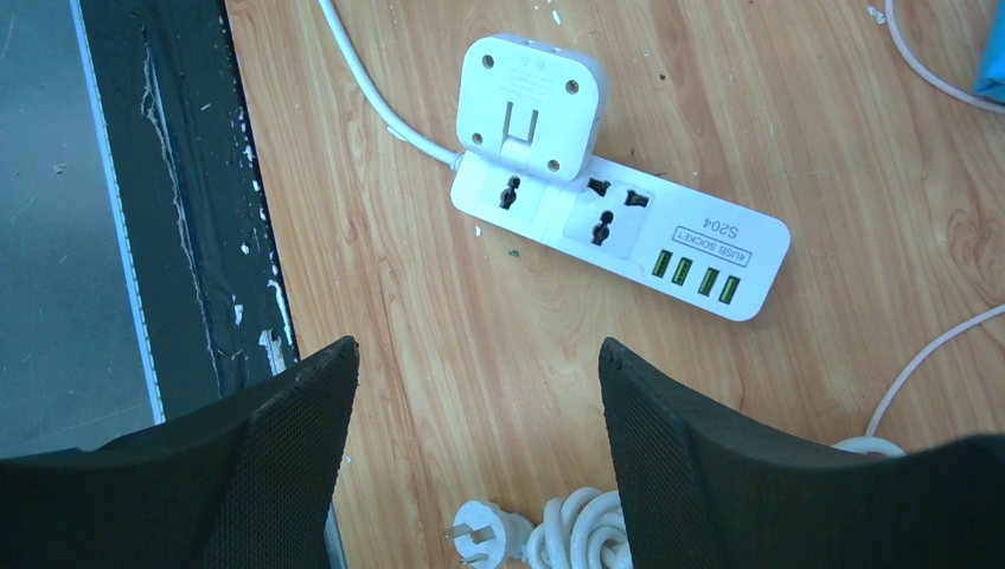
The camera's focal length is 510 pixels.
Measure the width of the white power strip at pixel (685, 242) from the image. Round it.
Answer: 5 centimetres
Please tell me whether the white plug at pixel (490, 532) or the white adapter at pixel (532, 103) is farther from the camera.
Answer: the white plug
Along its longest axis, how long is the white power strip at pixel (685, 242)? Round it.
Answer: 16 centimetres
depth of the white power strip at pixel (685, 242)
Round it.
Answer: 23 centimetres
